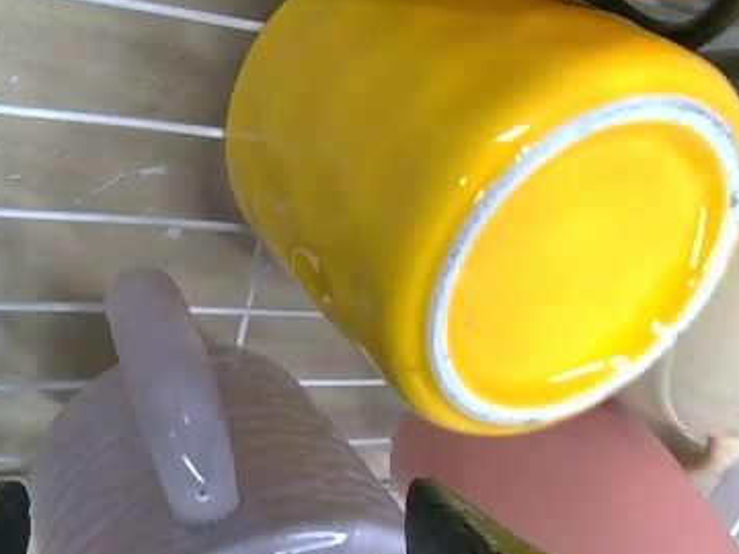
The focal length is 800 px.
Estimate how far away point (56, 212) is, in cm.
24.3
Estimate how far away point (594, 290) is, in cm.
15.3
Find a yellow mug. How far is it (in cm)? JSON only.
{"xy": [499, 179], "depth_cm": 12.9}
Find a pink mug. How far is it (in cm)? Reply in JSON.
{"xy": [590, 487], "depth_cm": 22.9}
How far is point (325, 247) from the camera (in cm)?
15.7
